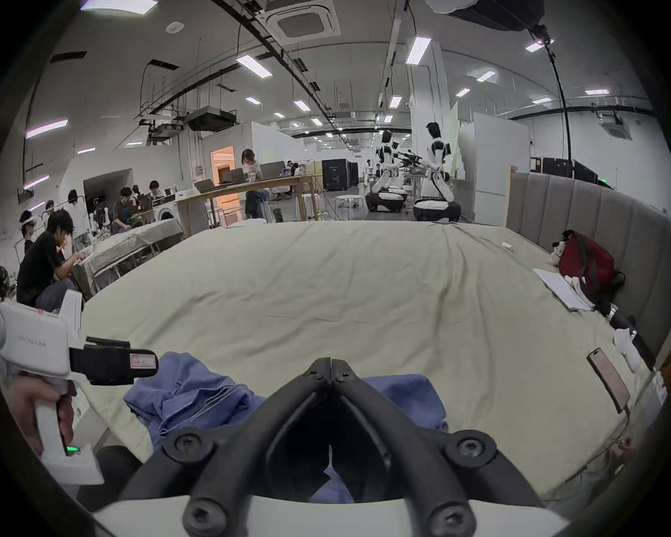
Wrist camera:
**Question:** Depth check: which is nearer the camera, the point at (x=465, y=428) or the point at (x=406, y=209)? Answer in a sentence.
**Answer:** The point at (x=465, y=428) is nearer.

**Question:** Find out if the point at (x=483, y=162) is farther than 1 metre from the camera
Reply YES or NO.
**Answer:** YES

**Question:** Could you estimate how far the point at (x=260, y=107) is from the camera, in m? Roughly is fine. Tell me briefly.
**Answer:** Depth: 5.8 metres.

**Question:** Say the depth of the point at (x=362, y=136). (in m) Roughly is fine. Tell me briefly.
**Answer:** About 6.7 metres.

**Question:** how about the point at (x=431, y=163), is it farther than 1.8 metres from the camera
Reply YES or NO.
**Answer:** YES

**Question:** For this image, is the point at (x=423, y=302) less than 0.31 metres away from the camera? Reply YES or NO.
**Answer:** NO

